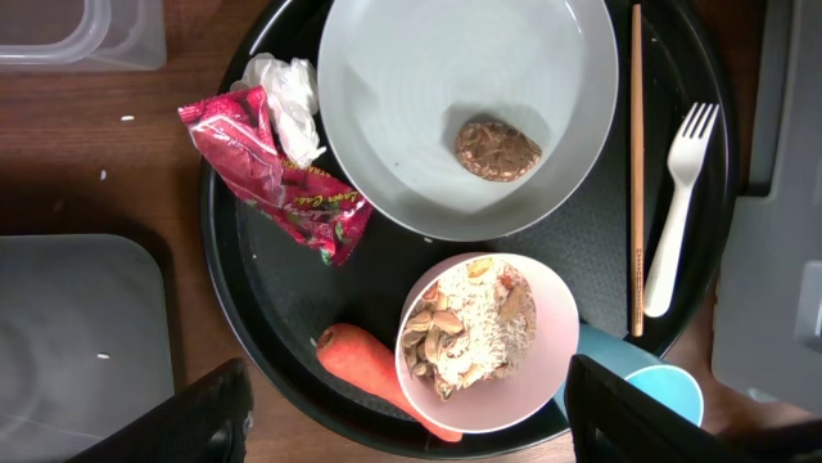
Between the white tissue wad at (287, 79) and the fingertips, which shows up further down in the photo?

In the photo, the fingertips appear further down.

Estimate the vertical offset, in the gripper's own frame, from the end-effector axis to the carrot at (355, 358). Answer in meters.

The up/down move of the end effector in its own frame that lines it up with the carrot at (355, 358) is 0.110 meters down.

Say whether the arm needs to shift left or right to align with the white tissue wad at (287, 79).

Should be left.

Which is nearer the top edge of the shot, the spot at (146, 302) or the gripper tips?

The spot at (146, 302) is nearer the top of the shot than the gripper tips.

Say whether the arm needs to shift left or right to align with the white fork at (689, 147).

Should be right.

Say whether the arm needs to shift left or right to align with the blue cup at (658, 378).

Should be right.

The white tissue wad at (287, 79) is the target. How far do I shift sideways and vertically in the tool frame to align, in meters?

The gripper should go 0.066 meters to the left and 0.047 meters up.

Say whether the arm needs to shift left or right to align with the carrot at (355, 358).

Should be left.

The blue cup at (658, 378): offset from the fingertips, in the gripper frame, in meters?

In the gripper's frame, the offset from the fingertips to the blue cup at (658, 378) is 0.161 meters to the right, 0.134 meters down and 0.130 meters forward.

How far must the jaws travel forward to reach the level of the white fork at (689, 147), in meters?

Still 0.224 meters.

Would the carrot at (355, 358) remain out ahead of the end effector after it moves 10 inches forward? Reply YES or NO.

NO

